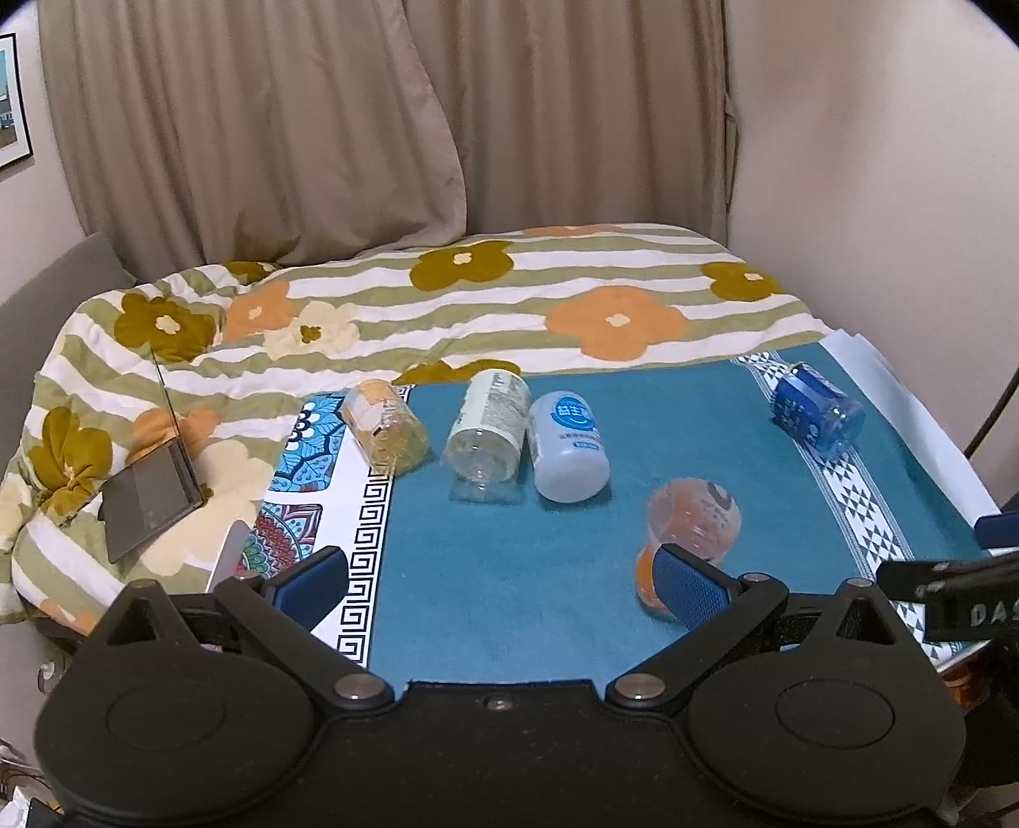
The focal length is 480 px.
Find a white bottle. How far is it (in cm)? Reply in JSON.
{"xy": [567, 446], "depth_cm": 35.2}
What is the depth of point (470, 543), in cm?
37.0
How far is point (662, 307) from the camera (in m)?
0.949
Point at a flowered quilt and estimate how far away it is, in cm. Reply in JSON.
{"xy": [445, 300], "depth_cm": 105.3}
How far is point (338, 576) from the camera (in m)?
0.131
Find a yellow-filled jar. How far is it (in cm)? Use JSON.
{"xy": [384, 427], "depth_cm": 40.2}
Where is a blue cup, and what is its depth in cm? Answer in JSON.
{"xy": [815, 411], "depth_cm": 36.7}
